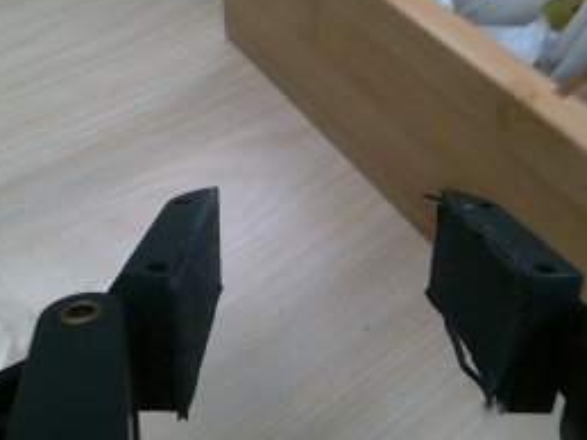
(1) What distance is point (44, 71) from the camera at, in centimetres?
Solution: 22.5
(2) Quick one: depth of point (148, 348), in centimetres?
Solution: 7.6
(3) Tell me which of point (94, 1) and point (404, 3) is more distant from the lens.
Solution: point (94, 1)
(4) Would you say point (461, 323) or point (164, 87) is farther from the camera?
Solution: point (164, 87)
(5) depth from camera for point (513, 395)
Report lengths in centimetres.
Solution: 7.8
(6) Any idea how far point (94, 1) is from point (404, 3), in centimetres?
Solution: 18.8
